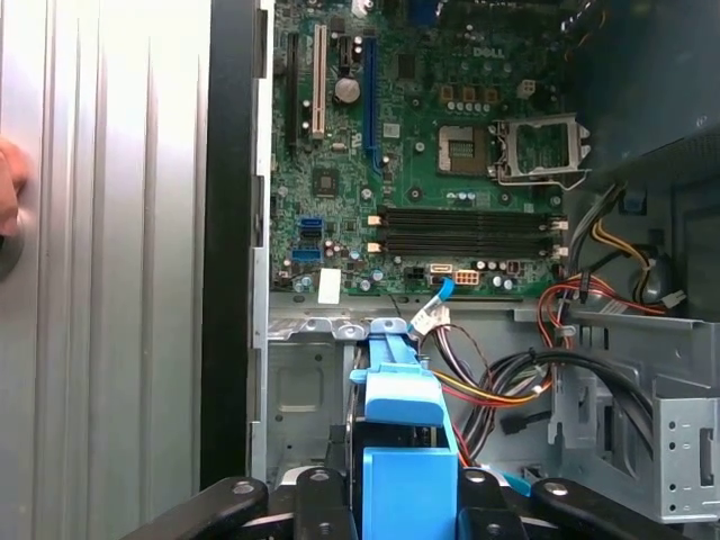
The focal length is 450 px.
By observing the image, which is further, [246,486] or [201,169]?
[201,169]

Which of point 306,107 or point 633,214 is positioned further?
point 633,214

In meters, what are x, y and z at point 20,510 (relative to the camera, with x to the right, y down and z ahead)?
(-0.264, 0.182, 0.343)

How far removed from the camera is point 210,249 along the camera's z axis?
186 mm

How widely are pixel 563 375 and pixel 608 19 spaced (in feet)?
0.867

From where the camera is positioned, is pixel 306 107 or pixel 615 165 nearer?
pixel 615 165

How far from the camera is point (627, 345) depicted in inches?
11.45

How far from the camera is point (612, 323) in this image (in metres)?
0.305

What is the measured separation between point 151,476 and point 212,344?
23.6 cm

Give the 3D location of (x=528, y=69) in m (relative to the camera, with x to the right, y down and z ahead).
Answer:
(0.141, -0.173, 0.370)

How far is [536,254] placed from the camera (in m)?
0.361

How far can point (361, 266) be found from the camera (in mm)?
351

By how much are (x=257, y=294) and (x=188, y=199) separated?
0.203m

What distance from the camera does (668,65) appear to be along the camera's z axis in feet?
0.877

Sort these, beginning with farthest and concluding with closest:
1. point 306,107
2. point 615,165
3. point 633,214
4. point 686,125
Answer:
1. point 633,214
2. point 306,107
3. point 615,165
4. point 686,125

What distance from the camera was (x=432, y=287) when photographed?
35.7 centimetres

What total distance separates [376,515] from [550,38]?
401 millimetres

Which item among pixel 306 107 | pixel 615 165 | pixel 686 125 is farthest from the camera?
pixel 306 107

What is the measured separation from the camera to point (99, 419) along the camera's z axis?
0.351 m

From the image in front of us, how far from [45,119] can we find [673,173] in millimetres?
490

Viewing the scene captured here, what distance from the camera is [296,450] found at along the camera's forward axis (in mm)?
358

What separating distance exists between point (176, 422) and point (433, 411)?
1.000 feet

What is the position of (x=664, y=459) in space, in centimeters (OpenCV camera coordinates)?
(15.0, 9.1, 21.7)
